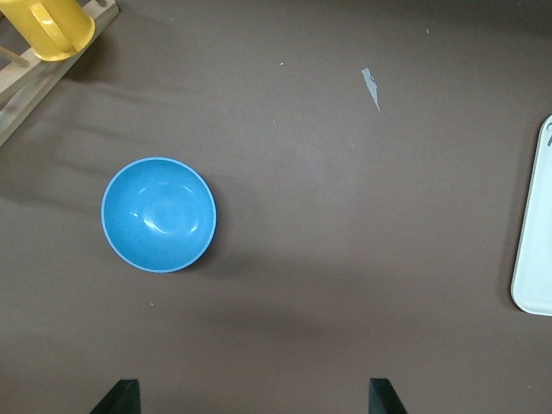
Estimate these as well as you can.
1. Work out how far left or right the blue bowl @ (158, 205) is from the claw. I need it in m.
It comes to 0.144 m left.
2. How far does the hand have to reach forward to get level with the blue bowl (m)?
About 0.333 m.
3. For the gripper to line up with the blue bowl, what vertical move in the end effector's frame is needed (m)?
Go 0.077 m up.
